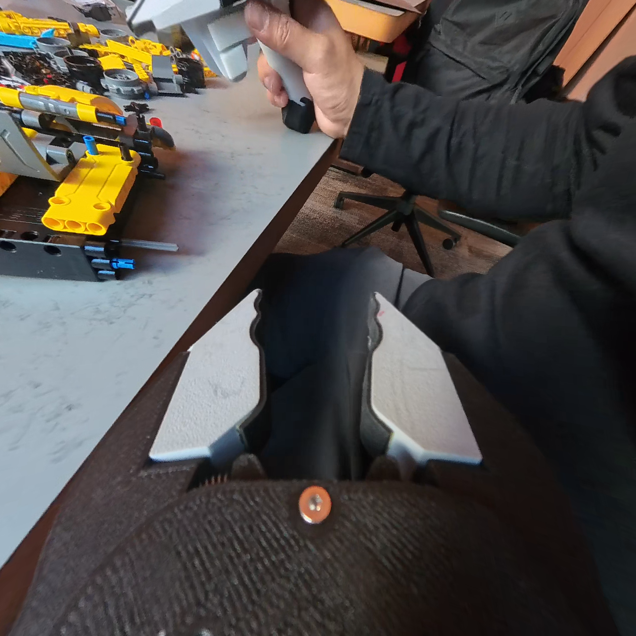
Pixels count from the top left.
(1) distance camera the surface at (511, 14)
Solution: Its depth is about 68.2 cm.
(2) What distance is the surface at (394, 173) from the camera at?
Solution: Depth: 30.6 cm.
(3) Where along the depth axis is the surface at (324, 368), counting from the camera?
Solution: 25.2 cm or so.
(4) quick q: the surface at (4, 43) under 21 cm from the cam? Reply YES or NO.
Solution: NO
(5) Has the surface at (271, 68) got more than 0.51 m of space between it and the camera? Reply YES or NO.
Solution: NO
